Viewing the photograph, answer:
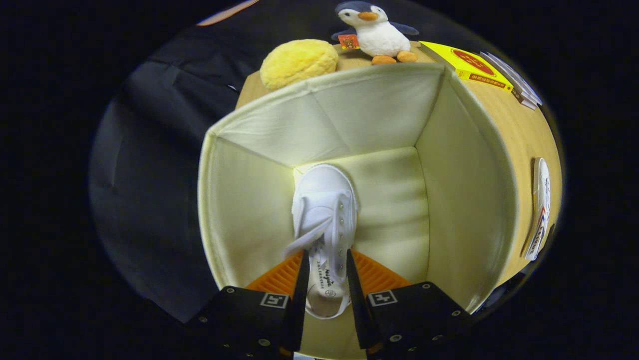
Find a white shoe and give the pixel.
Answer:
[324, 220]

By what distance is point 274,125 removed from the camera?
0.116 meters

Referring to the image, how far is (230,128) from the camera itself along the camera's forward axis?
10.6 cm

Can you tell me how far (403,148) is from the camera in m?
0.198

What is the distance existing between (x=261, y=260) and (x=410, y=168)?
217 millimetres

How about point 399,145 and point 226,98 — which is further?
point 226,98

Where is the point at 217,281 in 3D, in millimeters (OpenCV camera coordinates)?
(-88, 89, 91)

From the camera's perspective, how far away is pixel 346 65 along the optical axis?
26.9 cm

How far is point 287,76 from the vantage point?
0.715ft

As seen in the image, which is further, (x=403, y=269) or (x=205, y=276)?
(x=205, y=276)

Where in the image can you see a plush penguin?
(377, 32)

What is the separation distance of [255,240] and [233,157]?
0.093m

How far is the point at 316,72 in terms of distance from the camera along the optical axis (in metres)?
0.222

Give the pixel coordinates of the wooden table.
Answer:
[524, 135]

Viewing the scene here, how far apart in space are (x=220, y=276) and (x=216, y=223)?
5.3 centimetres

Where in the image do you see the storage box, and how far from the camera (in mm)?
(239, 200), 133 mm

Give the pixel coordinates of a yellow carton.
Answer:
[467, 67]

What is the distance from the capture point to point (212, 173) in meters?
0.108

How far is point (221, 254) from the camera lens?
10.2 cm

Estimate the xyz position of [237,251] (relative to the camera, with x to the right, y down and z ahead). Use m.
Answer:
(-0.076, 0.065, 0.117)

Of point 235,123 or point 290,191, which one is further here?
point 290,191

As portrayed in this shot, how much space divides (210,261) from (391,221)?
217 millimetres
